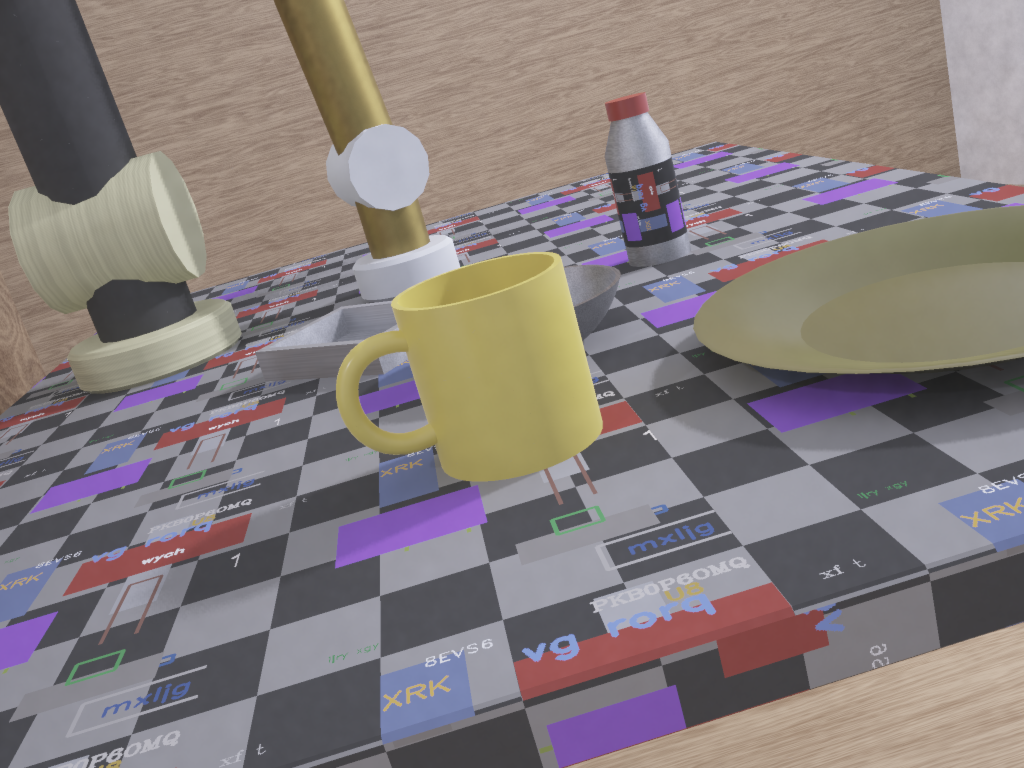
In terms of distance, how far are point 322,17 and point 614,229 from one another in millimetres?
306

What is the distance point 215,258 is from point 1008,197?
7.657ft

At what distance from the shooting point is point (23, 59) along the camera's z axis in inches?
29.23

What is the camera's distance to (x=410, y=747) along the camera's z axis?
11.20 inches

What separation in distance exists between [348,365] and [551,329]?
0.089 meters

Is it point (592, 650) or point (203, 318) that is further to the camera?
point (203, 318)

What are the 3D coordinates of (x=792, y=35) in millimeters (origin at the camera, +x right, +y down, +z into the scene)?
(908, -1129, 3207)

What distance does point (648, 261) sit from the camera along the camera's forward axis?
72.9 cm

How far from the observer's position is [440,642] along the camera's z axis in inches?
12.68

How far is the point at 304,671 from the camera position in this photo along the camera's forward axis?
1.074 ft

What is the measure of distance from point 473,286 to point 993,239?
28.5 cm

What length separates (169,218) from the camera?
80.1 cm

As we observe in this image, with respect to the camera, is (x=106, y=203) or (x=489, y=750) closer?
(x=489, y=750)

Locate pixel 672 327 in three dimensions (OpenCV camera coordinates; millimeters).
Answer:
(93, -33, 574)

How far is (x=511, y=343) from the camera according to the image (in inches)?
16.27

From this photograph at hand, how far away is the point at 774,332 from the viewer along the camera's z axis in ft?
1.621

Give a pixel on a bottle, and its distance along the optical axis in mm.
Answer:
(644, 184), 708 mm

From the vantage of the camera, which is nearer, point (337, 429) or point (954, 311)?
point (954, 311)
